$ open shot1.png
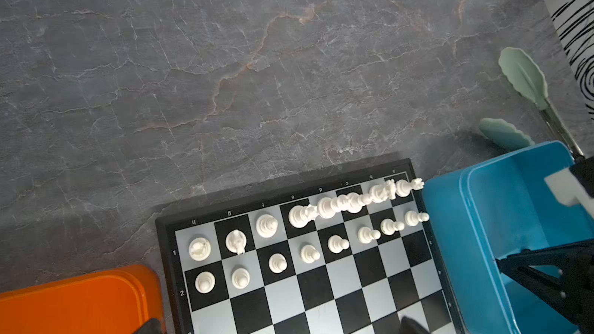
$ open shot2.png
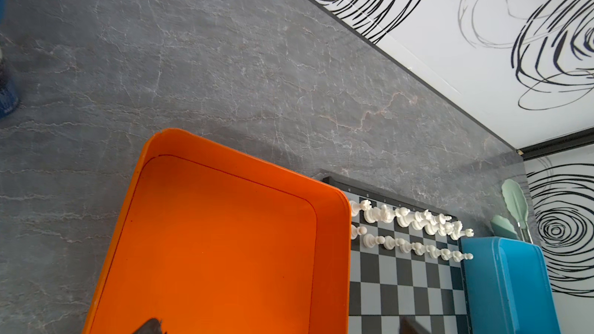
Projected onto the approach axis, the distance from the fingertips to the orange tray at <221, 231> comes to 12.7 cm.
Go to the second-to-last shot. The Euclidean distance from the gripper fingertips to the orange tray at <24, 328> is 21.9 cm.
